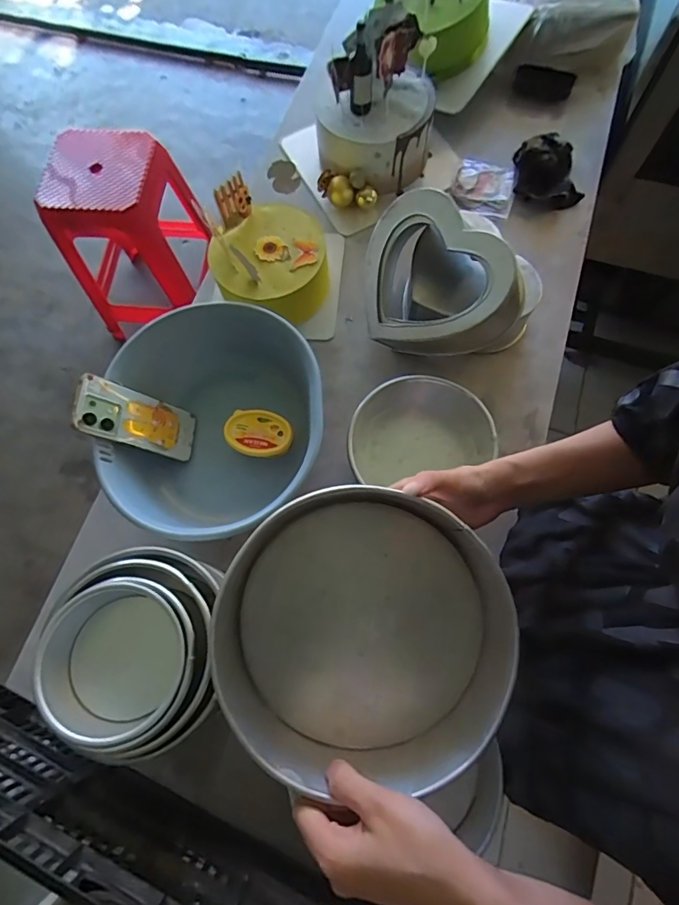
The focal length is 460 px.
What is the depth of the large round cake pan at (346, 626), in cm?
35.6
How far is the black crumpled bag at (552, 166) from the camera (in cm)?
78.9
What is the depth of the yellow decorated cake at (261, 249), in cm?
70.0
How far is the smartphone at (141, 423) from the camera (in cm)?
62.2
